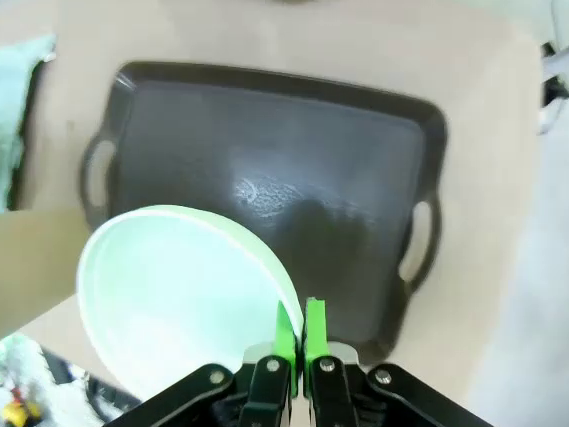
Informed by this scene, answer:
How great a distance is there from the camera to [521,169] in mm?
352

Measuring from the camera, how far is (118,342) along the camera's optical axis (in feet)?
0.542

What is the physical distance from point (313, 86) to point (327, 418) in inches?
13.36

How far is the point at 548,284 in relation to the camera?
3.813 ft

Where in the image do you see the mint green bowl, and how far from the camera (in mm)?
(171, 281), 163 mm

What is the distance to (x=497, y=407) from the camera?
3.980ft

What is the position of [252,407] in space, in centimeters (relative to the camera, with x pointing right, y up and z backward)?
(-0.8, -4.9, -8.2)

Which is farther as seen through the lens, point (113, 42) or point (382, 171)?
point (113, 42)

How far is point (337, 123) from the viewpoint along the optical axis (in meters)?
0.380

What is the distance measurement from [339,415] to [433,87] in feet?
1.219

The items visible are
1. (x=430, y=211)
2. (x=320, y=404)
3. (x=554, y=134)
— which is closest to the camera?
(x=320, y=404)

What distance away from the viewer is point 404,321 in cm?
38.2

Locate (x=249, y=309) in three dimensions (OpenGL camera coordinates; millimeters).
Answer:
(-16, -43, -157)

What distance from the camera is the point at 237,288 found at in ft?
0.509

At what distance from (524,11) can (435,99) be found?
1327mm

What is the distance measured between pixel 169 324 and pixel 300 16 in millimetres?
362

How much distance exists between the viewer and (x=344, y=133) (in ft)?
1.246
